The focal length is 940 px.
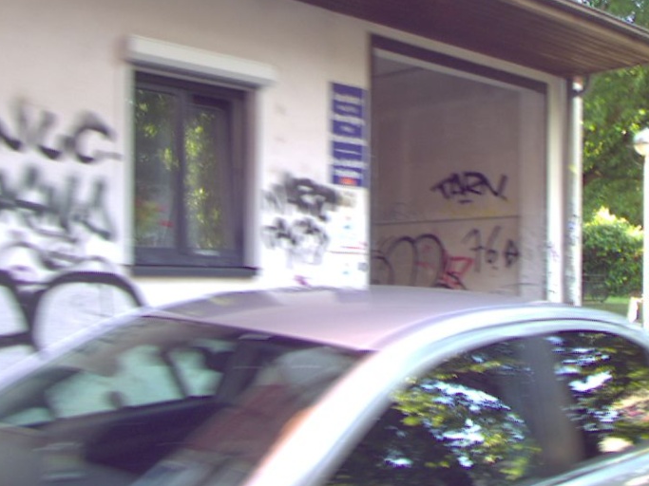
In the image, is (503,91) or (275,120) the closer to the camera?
(275,120)

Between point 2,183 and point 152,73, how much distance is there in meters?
1.37

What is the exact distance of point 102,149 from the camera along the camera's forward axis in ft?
19.4

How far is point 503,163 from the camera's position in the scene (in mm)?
9854

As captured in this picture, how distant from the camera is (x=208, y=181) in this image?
718cm

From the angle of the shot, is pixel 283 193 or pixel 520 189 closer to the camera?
pixel 283 193

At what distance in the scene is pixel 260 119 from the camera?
6.84m

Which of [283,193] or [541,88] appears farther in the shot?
[541,88]

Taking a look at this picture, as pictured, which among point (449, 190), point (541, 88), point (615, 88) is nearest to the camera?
point (541, 88)

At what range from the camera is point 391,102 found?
10.9 m

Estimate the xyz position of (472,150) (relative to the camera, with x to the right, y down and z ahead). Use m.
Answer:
(1.57, -0.95, 10.12)

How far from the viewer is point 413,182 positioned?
10722 mm

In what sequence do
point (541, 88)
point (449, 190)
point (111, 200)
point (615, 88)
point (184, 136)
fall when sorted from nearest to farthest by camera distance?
point (111, 200), point (184, 136), point (541, 88), point (449, 190), point (615, 88)

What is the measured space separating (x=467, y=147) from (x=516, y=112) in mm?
676

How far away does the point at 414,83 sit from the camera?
35.2ft

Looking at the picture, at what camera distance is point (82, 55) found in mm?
5852

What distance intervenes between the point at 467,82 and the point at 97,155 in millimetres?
5334

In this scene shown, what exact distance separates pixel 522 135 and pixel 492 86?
642 mm

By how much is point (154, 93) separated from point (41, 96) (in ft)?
3.97

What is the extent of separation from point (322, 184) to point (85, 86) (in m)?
2.07

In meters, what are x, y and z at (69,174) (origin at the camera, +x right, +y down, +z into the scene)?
(-1.56, -0.41, 5.76)

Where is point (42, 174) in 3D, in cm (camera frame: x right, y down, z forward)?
(-169, -39, 562)

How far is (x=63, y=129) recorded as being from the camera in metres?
5.80
